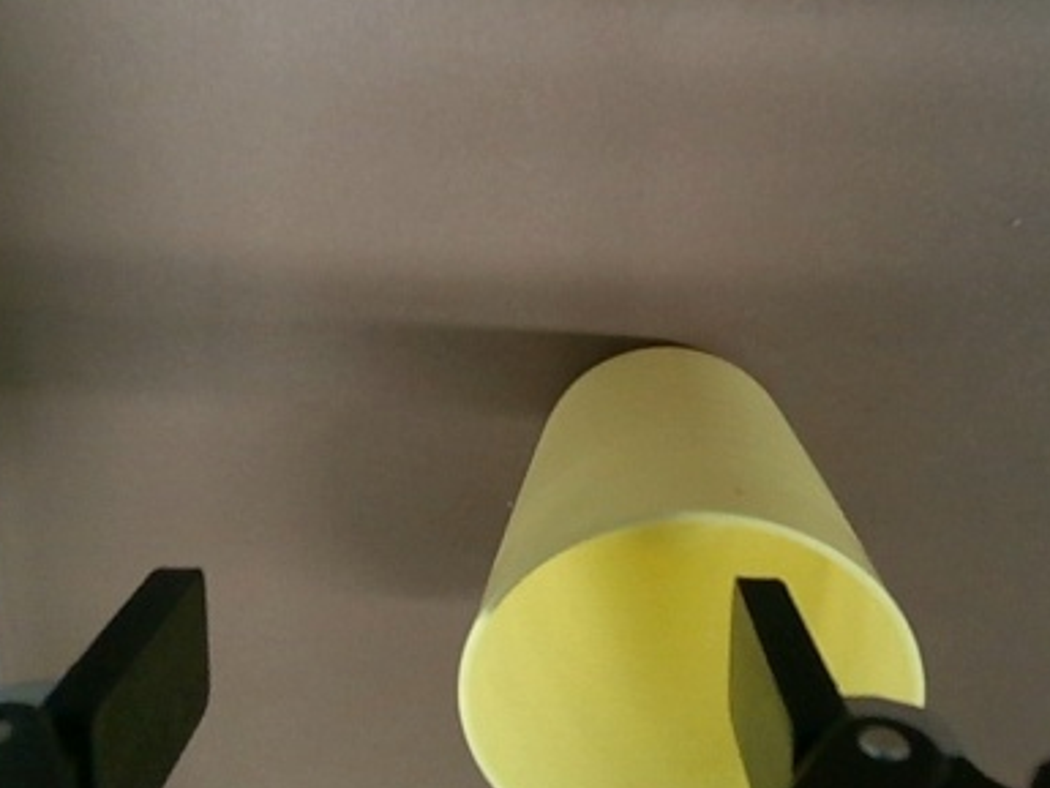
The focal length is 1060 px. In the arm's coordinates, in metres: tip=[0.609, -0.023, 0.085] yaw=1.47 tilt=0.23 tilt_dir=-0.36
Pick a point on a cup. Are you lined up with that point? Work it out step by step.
Cup: at (664, 672)
Where the gripper would land: (478, 589)
Gap right in the picture: about 0.034 m
Gap up in the picture: about -0.047 m
Picture right, in the arm's axes = (cos(yaw), sin(yaw)) = (cos(1.47), sin(1.47)) = (0.101, 0.995)
Picture up, in the arm's axes = (-sin(yaw), cos(yaw)) = (-0.995, 0.101)
Move = gap right * picture right + gap up * picture up = 0.034 * (0.101, 0.995) + (-0.047) * (-0.995, 0.101) = (0.050, 0.029) m
New position = tip + move = (0.609, -0.023) + (0.050, 0.029) = (0.659, 0.006) m
Distance to move = sqrt(0.050^2 + 0.029^2) = 0.058 m
Lined up (within 0.02 m)? 0.058 >= 0.02, so no
